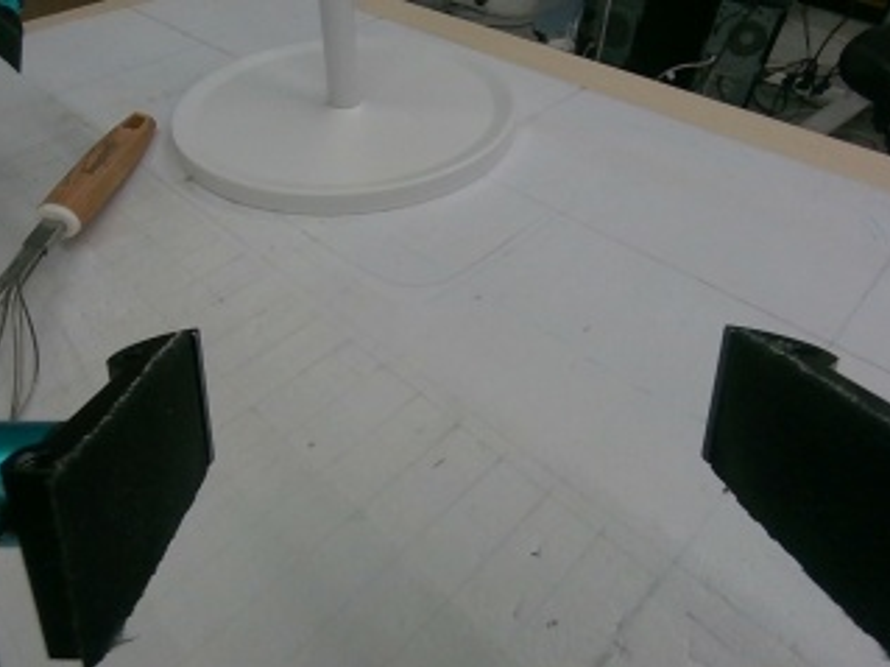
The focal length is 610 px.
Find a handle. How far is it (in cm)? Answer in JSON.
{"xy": [104, 168], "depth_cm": 31.3}
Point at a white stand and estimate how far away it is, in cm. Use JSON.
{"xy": [299, 146], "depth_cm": 33.4}
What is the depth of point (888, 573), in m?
0.066
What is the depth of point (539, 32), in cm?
213.1
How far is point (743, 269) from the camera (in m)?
0.265
